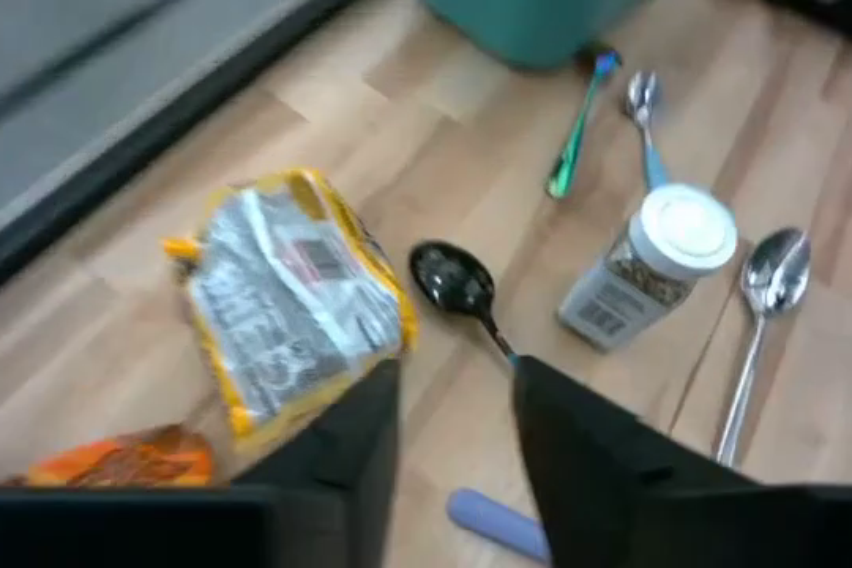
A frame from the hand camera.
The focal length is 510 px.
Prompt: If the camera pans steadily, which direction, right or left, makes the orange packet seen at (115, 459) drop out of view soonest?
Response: right

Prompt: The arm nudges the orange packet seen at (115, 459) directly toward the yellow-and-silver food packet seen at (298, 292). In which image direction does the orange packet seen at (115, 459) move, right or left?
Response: right

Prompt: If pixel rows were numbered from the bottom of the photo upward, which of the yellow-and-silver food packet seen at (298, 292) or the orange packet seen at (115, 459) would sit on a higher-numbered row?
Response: the yellow-and-silver food packet

